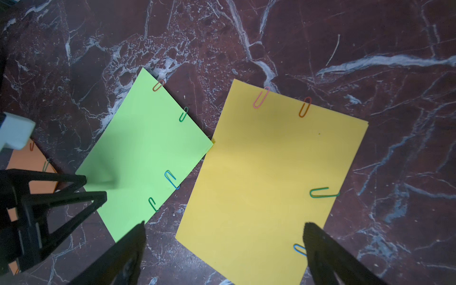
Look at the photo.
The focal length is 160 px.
Along the gripper's pointing direction, would the orange paperclip located at [162, 84] lie beyond a 34 cm advance? Write 1 for yes and 0 for no.
Answer:
0
Along the gripper's pointing direction, would the green sheet located at [146, 144] lie beyond a 7 cm advance? Write 1 for yes and 0 for no.
Answer:
1
Along the gripper's pointing direction, would the golden yellow sheet located at [277, 154] lie beyond a 4 cm advance? Write 1 for yes and 0 for no.
Answer:
1
